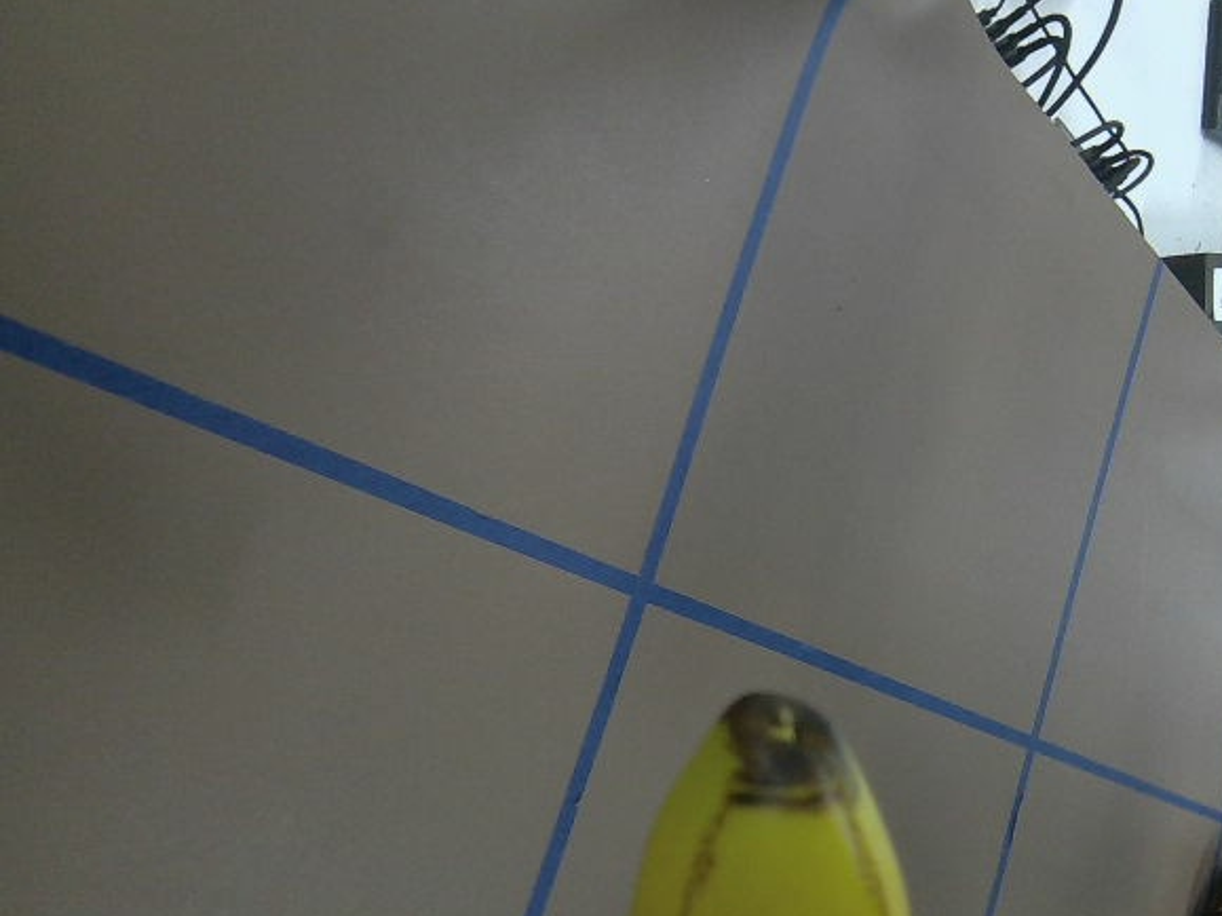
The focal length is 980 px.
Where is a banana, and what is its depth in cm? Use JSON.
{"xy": [771, 885], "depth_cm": 14.7}
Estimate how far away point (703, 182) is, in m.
0.476
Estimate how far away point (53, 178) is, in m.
0.308
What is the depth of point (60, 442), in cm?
31.5
